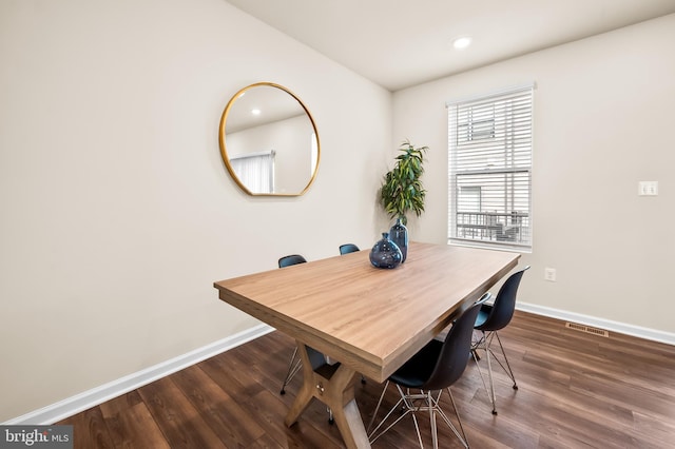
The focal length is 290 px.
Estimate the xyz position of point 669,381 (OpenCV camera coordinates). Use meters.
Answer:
(2.19, 1.03, 1.94)

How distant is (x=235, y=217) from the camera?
2471 millimetres

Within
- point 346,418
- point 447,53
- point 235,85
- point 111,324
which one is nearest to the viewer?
point 346,418

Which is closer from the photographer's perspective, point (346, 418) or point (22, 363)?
point (346, 418)

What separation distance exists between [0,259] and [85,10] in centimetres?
146

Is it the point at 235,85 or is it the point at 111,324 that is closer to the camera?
the point at 111,324

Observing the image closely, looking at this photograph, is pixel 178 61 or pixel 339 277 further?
pixel 178 61

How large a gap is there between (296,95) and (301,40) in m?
0.52

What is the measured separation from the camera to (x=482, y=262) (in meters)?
2.04

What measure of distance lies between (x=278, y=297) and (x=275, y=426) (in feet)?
2.61

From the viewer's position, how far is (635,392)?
1.82 metres

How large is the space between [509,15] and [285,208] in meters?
2.53

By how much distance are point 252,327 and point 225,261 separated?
0.68 metres

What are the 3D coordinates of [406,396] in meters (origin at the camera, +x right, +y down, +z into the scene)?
(0.39, 0.96, 1.64)

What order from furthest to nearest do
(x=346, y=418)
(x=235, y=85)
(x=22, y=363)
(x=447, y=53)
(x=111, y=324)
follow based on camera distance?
(x=447, y=53) → (x=235, y=85) → (x=111, y=324) → (x=22, y=363) → (x=346, y=418)

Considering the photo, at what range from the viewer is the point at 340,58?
322 centimetres

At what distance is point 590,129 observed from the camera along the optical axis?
9.12 feet

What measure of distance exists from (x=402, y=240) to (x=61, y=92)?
2.25 meters

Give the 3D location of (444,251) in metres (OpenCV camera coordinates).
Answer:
(0.91, 0.23, 2.50)

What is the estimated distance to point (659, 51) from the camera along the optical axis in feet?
8.13

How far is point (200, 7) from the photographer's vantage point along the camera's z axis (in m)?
2.18

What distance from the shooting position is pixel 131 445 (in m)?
1.48

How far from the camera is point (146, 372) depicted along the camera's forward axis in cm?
199
